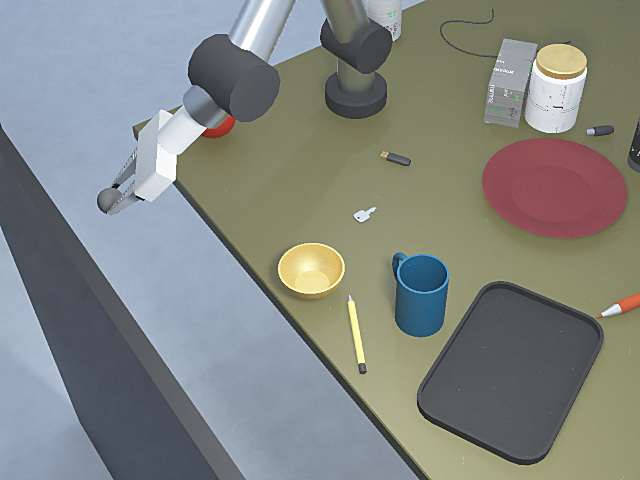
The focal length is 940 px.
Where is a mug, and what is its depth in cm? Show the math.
Pixel: (416, 305)
Edges: (420, 254), (420, 336)
Size in pixels = 336 - 254 = 82 px
Physical size ≈ 11.5 cm
Distance from the camera = focal length * physical size / size in pixels = 940 * 11.5 / 82 = 131.8 cm
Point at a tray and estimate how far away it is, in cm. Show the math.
Pixel: (511, 372)
Edges: (449, 338), (573, 401)
Size in pixels = sqrt((573 - 449)^2 + (401 - 338)^2) = 139 px
Physical size ≈ 18.2 cm
Distance from the camera = focal length * physical size / size in pixels = 940 * 18.2 / 139 = 123.1 cm
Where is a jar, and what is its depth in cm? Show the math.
Pixel: (555, 88)
Edges: (547, 132), (564, 44)
Size in pixels = sqrt((564 - 547)^2 + (132 - 44)^2) = 90 px
Physical size ≈ 14.5 cm
Distance from the camera = focal length * physical size / size in pixels = 940 * 14.5 / 90 = 151.4 cm
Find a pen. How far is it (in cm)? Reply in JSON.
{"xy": [356, 336], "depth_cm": 130.8}
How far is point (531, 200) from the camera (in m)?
1.484
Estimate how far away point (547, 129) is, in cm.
158.2
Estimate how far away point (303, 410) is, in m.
2.090
